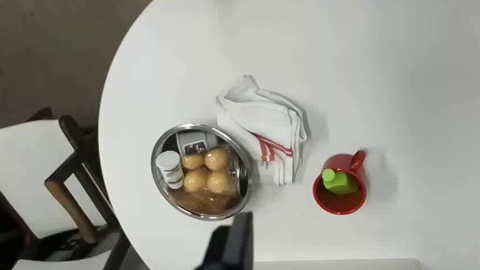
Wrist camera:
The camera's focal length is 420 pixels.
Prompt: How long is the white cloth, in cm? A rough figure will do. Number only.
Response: 19

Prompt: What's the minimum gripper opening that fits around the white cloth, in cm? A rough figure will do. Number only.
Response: 12

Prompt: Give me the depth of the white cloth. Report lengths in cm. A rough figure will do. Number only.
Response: 73

